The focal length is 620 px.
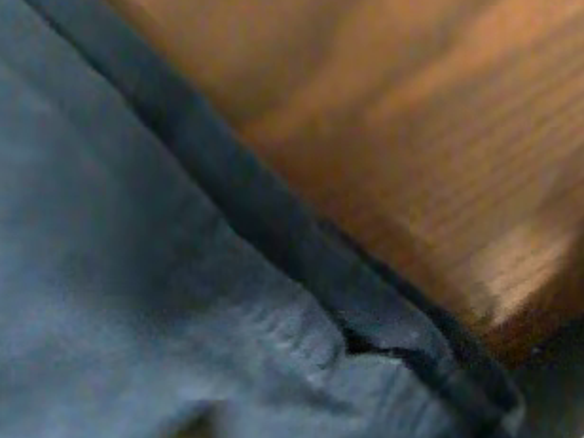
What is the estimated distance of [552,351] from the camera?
5.19 inches

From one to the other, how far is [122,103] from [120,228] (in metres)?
0.026

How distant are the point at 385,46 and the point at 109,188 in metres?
0.067

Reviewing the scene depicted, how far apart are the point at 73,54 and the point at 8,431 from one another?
0.278 feet

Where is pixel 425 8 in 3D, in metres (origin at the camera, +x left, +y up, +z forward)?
(-0.029, 0.046, 0.130)

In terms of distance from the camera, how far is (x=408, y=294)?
0.138 m

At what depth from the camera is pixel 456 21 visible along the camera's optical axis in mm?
130

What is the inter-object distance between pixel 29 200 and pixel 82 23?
1.53 inches

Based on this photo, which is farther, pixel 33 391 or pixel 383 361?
pixel 33 391

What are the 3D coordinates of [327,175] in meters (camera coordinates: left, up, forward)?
(-0.008, 0.010, 0.137)

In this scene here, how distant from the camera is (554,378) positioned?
0.122 metres

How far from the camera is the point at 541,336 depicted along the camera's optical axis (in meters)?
0.139

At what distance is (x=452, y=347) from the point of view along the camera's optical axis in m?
0.127

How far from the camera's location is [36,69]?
0.139 metres

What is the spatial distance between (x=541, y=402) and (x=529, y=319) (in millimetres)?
24

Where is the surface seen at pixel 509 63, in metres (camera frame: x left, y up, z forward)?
(-0.048, 0.035, 0.130)

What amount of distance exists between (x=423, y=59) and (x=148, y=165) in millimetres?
63

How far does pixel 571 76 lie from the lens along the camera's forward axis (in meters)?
0.130

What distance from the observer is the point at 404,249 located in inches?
5.45
